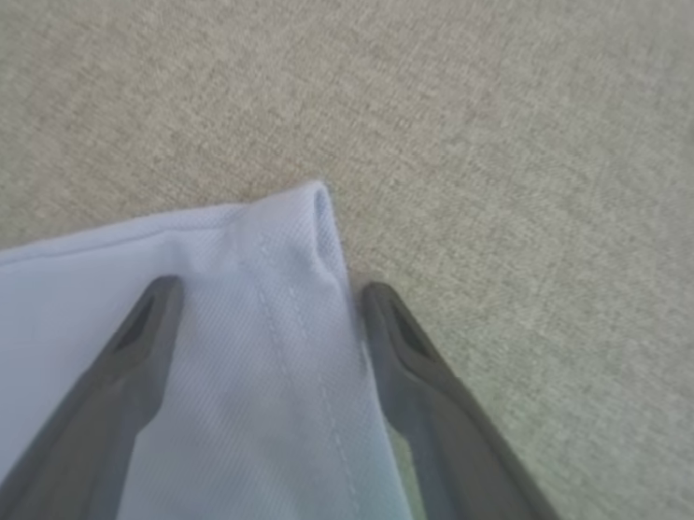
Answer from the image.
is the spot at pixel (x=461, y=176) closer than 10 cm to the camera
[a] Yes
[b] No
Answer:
b
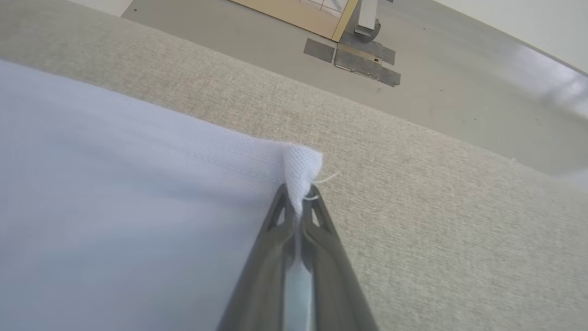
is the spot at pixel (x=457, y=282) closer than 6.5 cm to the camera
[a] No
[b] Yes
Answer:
a
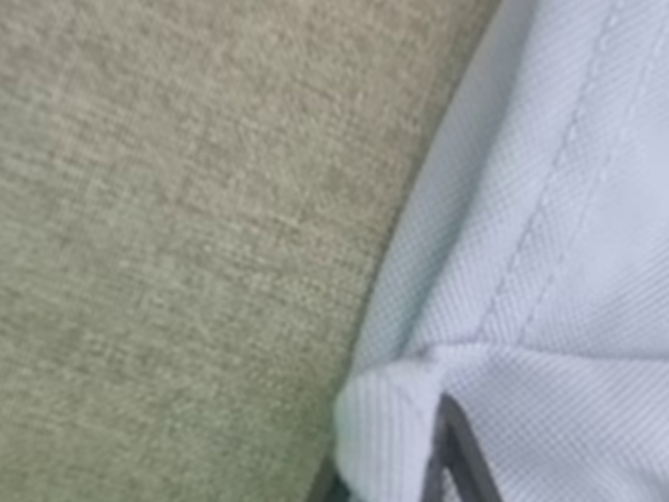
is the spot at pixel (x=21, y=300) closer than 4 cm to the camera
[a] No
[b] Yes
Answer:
a
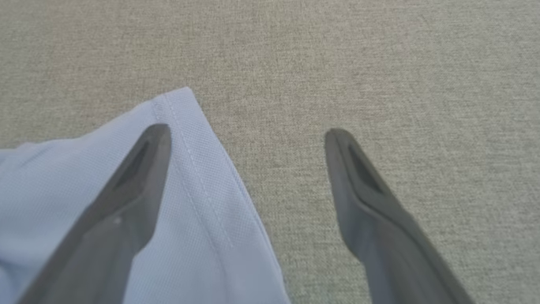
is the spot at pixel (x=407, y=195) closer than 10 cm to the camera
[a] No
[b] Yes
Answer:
a
